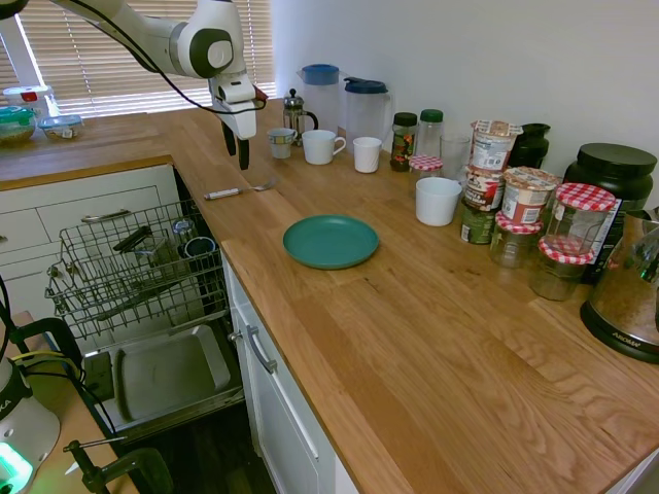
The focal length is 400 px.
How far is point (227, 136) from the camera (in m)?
0.981
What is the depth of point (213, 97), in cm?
94.9
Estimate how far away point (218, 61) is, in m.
0.749
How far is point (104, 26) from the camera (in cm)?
65.5
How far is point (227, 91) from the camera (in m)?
0.810
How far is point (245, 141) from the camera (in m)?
0.904
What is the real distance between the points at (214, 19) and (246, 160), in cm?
29.7
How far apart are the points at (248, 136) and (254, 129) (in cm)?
2.0
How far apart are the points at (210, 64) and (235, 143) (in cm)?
27.9
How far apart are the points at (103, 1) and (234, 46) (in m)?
0.296
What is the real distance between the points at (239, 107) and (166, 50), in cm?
16.3
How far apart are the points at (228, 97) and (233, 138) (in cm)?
19.3
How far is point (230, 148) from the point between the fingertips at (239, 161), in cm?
4.4
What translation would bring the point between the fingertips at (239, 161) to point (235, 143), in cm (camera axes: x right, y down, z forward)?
-1.3, -4.6, 1.1
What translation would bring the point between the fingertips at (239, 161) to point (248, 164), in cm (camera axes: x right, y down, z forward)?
3.1, 1.6, -3.8
